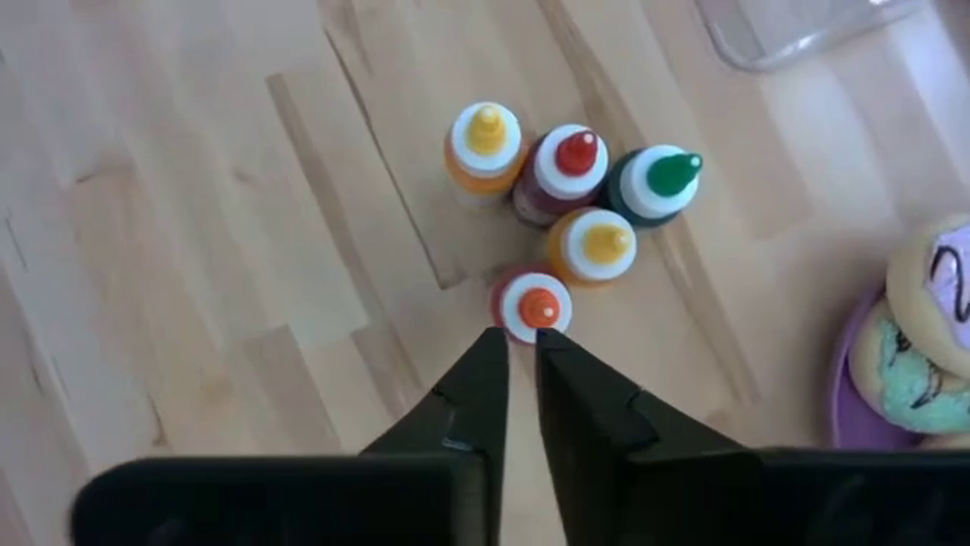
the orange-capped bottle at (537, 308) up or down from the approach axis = Down
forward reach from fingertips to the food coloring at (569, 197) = 10.1 cm
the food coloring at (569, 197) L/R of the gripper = Right
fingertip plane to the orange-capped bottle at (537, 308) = 7.2 cm
